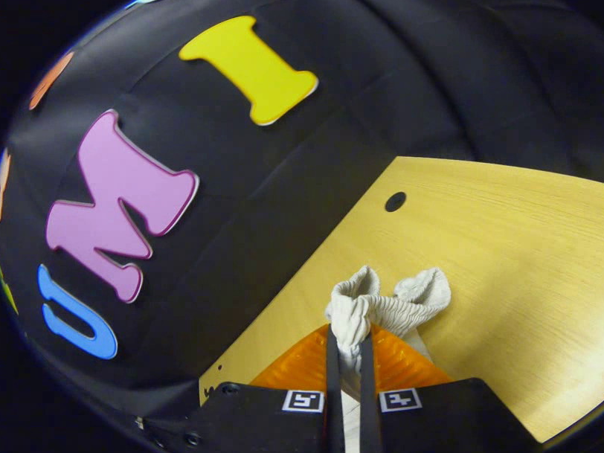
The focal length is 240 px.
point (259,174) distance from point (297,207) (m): 0.113
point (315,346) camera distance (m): 0.106
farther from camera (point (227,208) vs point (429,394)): point (227,208)
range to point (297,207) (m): 0.511
